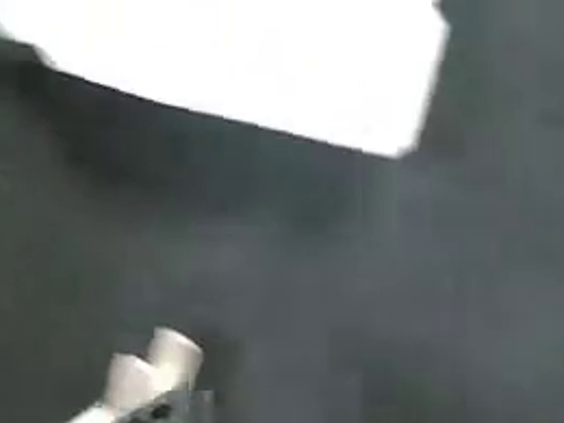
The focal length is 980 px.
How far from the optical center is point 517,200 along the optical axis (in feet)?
0.55

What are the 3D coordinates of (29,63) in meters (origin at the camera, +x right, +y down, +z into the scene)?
(-0.040, -0.023, 0.158)

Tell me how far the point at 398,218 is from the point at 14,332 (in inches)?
2.65

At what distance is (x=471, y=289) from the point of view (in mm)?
168

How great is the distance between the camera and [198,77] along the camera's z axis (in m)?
0.13

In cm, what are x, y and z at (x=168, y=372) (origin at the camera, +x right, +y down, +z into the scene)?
(-1.9, 2.7, 16.5)

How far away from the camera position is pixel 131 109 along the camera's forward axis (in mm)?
160

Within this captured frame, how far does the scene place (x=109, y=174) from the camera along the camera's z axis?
162 mm

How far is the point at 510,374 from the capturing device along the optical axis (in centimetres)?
17.1

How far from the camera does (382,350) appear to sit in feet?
0.55

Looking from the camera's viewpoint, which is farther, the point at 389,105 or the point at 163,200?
the point at 163,200

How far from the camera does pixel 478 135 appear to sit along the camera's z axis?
164 millimetres

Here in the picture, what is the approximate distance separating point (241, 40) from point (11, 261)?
0.195ft

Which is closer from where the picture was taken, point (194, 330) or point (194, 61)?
point (194, 61)

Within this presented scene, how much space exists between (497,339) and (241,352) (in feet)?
0.15
